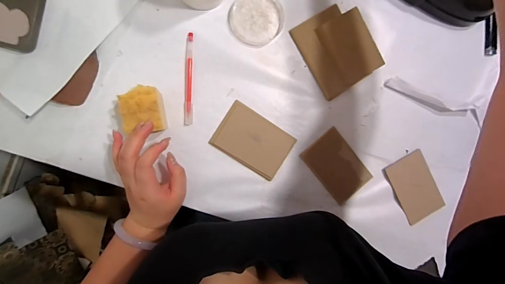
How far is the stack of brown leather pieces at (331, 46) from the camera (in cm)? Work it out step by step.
Edges: (318, 12), (358, 82)
Real span across the line of sight ~ 13.4 cm
Span in the image = sqrt((358 - 318)**2 + (82 - 12)**2) = 81 px
Focal length ~ 260 px
Depth = focal length * real span / span in the image = 260 * 13.4 / 81 = 43.0 cm
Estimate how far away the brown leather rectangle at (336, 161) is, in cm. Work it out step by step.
Edges: (315, 141), (356, 191)
Real span across the line of sight ~ 11.6 cm
Span in the image = sqrt((356 - 315)**2 + (191 - 141)**2) = 65 px
Depth = focal length * real span / span in the image = 260 * 11.6 / 65 = 46.4 cm
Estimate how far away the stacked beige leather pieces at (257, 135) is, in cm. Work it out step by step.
Edges: (221, 121), (284, 161)
Real span across the line of sight ~ 12.6 cm
Span in the image = sqrt((284 - 221)**2 + (161 - 121)**2) = 75 px
Depth = focal length * real span / span in the image = 260 * 12.6 / 75 = 43.7 cm
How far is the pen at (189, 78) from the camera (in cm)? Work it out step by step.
Edges: (188, 32), (188, 125)
Real span across the line of sight ~ 15.1 cm
Span in the image = 125 - 32 = 93 px
Depth = focal length * real span / span in the image = 260 * 15.1 / 93 = 42.2 cm
